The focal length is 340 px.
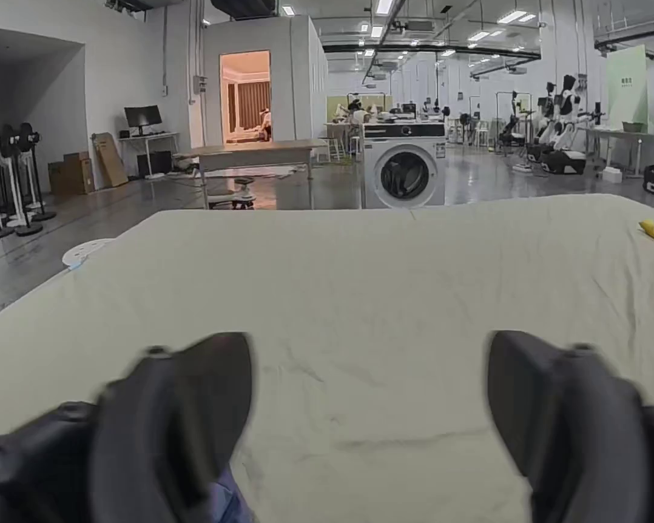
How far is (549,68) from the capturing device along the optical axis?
5.52 m

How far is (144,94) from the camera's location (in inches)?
218.95

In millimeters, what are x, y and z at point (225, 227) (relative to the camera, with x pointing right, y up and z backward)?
(-327, 99, -1088)

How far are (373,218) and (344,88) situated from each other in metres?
8.05

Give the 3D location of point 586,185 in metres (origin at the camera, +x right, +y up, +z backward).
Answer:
(3.493, 0.864, -3.675)

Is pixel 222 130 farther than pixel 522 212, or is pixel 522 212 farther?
pixel 222 130

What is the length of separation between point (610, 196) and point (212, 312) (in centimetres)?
155.8

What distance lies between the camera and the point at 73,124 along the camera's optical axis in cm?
429.1

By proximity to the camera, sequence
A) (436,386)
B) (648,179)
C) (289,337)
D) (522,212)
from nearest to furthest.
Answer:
(436,386) < (289,337) < (522,212) < (648,179)

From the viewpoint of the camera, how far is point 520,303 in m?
0.59

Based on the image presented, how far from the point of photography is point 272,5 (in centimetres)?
559.3

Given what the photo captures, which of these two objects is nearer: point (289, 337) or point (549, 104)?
point (289, 337)

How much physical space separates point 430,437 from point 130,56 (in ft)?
23.25

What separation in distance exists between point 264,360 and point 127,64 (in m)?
6.73

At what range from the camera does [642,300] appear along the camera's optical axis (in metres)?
0.49

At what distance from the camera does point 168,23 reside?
534.9 centimetres

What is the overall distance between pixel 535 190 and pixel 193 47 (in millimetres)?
6745

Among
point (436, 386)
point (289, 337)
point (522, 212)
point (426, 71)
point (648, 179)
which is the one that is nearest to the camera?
point (436, 386)

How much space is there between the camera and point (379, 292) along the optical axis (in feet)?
2.27

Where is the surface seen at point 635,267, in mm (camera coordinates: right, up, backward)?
(719, -62, -599)

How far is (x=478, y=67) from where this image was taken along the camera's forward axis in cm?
726.0

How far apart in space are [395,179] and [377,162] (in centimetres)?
22.5
